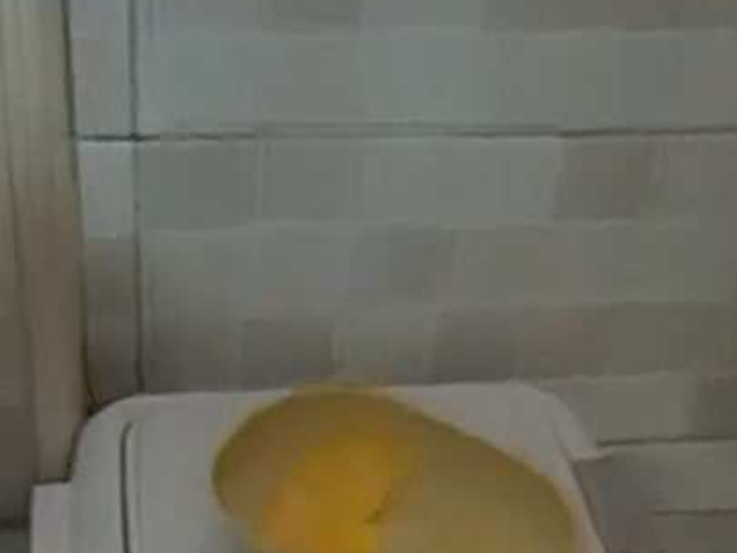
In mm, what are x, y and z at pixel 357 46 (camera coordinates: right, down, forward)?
(-9, -170, 1068)

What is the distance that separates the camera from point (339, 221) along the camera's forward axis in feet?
3.538

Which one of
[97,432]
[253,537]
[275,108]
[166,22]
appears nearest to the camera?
[253,537]

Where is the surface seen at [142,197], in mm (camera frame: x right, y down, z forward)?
(-165, -58, 1036)

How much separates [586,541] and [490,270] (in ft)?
1.844

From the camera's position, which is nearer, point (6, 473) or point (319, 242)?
point (6, 473)

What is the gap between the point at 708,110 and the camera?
3.525 feet

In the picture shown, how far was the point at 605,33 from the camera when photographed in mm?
1111

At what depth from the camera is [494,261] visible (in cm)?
114.3

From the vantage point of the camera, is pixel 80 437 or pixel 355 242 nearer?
pixel 80 437

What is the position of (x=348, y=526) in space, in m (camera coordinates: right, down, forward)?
(-0.008, 0.105, 0.590)

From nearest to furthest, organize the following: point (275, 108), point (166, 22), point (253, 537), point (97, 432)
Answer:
point (253, 537) → point (97, 432) → point (166, 22) → point (275, 108)

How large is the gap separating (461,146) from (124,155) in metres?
0.249

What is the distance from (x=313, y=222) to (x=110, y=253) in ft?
0.505

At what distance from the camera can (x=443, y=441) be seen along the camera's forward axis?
2.051ft

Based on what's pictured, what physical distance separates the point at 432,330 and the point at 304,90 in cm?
22.5

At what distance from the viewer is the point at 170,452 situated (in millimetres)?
617

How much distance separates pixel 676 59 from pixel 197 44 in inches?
13.59

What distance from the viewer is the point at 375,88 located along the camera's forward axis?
1120 millimetres

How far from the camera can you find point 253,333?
44.47 inches

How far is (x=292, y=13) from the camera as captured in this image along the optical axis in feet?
3.362

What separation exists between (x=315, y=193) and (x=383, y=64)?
11.7cm

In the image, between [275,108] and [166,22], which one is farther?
[275,108]
